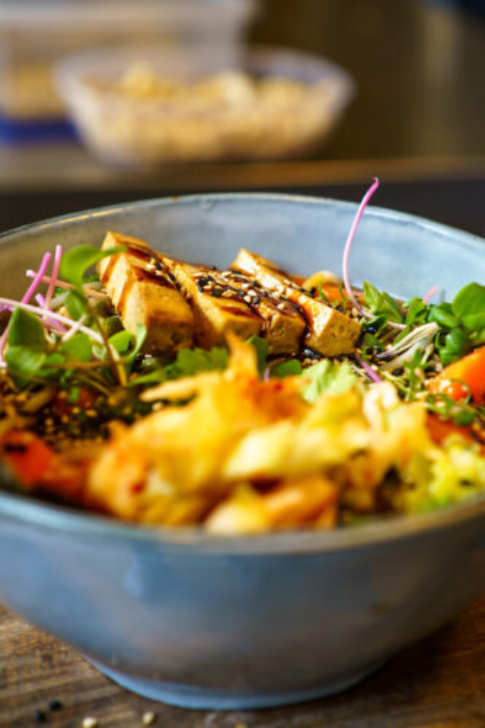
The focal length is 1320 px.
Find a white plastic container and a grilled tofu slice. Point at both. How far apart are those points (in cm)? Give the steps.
White plastic container: pixel (203, 115), depth ~ 76.7 cm
Grilled tofu slice: pixel (313, 310), depth ~ 39.0 cm
Difference across the image ~ 13.6 cm
Depth difference = 76.7 - 39.0 = 37.7 cm
Distance = sqrt(difference across the image**2 + depth difference**2) = sqrt(13.6**2 + 37.7**2) = 40.1 cm
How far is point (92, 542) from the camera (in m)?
0.28
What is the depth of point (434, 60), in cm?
104.7
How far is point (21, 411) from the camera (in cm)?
35.0
